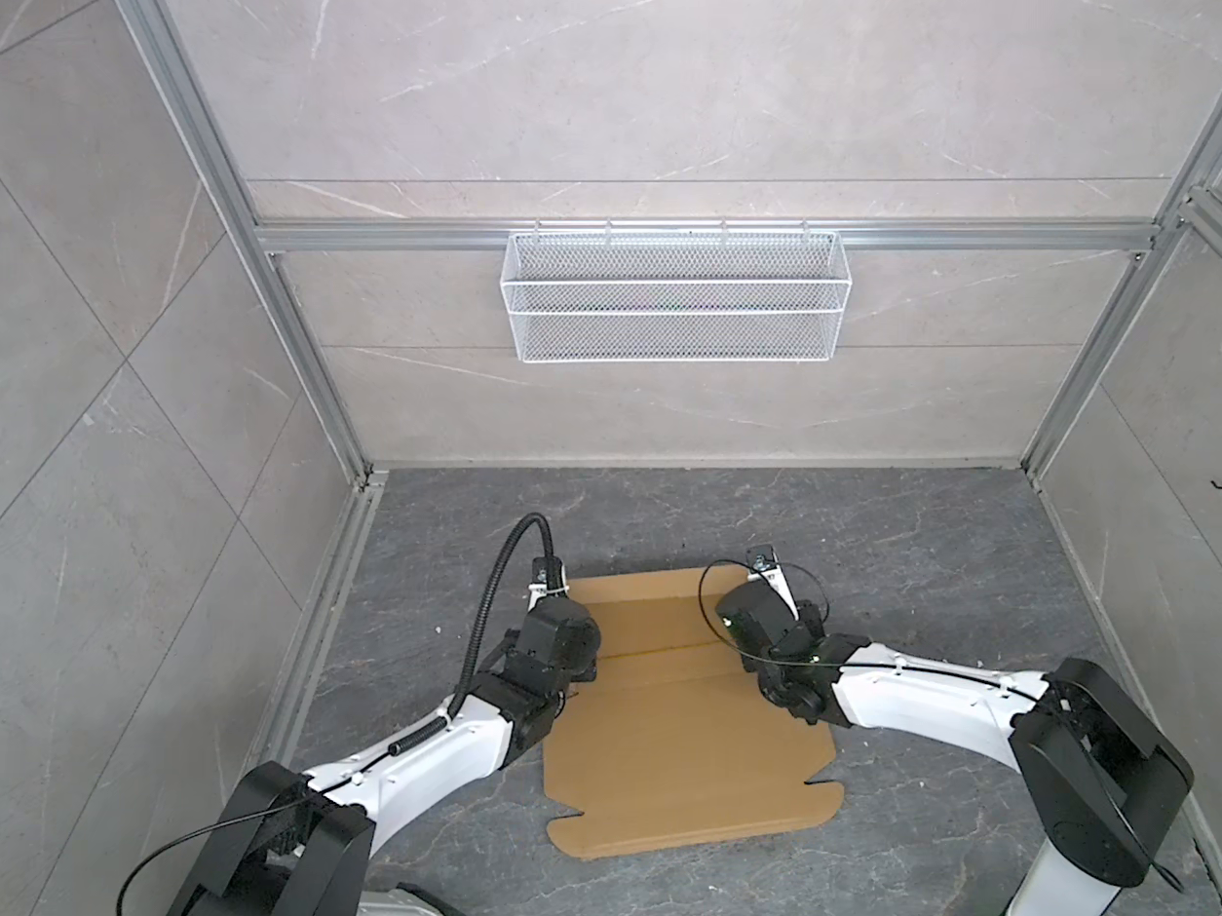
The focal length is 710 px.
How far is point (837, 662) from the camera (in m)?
0.657
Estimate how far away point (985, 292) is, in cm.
102.3
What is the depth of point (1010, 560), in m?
1.114
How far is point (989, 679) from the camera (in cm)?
54.3
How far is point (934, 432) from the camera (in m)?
1.230
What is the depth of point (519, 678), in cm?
69.0
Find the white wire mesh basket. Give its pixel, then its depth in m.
(608, 294), 0.919 m
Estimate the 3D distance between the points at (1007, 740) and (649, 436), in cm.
85.1
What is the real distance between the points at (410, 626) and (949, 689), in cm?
76.3
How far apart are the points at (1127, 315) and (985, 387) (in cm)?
21.3
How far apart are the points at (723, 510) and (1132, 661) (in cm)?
64.7
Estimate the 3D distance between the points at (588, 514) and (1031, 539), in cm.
72.2
